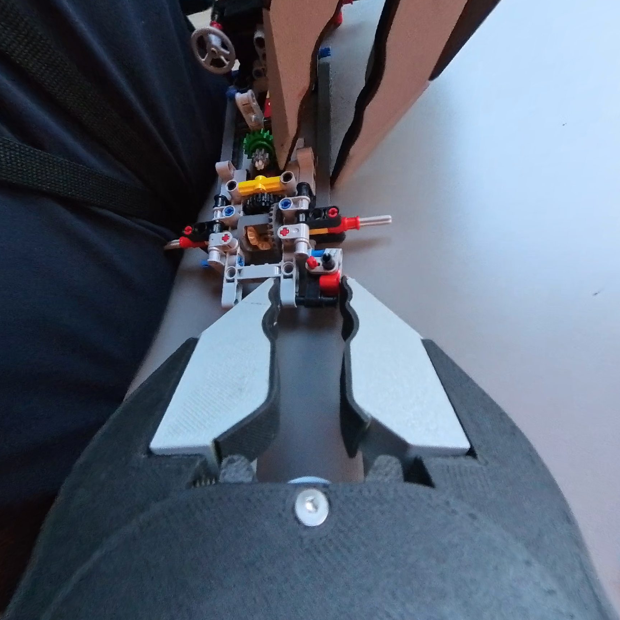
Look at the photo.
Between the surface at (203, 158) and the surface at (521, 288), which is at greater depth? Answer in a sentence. Of the surface at (203, 158) and the surface at (521, 288), the camera is farther from the surface at (203, 158).
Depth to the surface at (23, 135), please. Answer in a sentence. From the viewpoint of this photo, the surface at (23, 135) is 11.0 centimeters away.
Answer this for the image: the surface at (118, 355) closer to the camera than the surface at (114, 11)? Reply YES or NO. NO
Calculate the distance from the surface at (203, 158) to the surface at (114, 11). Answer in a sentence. The distance separating the surface at (203, 158) and the surface at (114, 11) is roughly 7.3 centimeters.
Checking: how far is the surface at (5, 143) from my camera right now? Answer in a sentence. The surface at (5, 143) sits 10.5 centimeters from the camera.
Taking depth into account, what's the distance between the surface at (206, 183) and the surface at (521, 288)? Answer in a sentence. The vector from the surface at (206, 183) to the surface at (521, 288) has a length of 19.2 centimeters.
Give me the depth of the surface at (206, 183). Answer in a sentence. The distance from the camera to the surface at (206, 183) is 19.4 centimeters.
